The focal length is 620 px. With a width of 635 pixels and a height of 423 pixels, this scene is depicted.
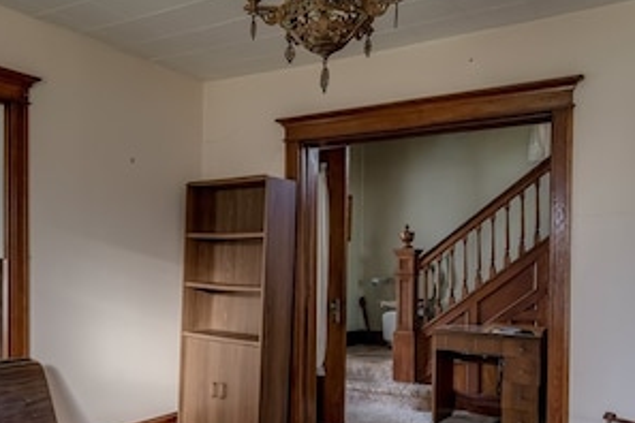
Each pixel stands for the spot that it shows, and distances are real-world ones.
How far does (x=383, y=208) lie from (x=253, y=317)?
4.01 m

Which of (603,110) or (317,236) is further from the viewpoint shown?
(317,236)

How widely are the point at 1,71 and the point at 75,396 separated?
188cm

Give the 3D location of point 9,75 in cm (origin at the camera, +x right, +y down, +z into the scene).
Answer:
(-166, -72, 317)

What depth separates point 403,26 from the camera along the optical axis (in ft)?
12.1

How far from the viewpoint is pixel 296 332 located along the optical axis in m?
4.15

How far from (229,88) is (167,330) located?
182 centimetres

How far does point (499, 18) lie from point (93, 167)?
2436 mm

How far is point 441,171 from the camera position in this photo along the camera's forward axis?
24.9ft

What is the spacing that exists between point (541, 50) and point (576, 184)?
0.75 metres

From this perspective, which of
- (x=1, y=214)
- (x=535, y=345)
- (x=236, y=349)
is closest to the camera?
(x=1, y=214)

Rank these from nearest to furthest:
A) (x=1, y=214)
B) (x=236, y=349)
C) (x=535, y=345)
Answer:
(x=1, y=214) < (x=236, y=349) < (x=535, y=345)

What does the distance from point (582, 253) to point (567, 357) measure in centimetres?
54

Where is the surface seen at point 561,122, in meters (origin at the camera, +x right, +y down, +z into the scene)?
(1.22, -0.44, 3.48)

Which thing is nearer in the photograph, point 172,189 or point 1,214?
point 1,214

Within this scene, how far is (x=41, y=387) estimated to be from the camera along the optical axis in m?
2.97

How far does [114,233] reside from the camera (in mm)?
3782

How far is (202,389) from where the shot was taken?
4.04 m

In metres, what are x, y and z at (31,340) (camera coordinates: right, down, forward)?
(-1.60, 0.72, 3.17)

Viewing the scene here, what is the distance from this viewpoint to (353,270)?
25.7 ft

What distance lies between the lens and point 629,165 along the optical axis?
131 inches

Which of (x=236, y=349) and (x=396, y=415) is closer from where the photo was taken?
(x=236, y=349)

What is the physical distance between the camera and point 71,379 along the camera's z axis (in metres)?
3.40
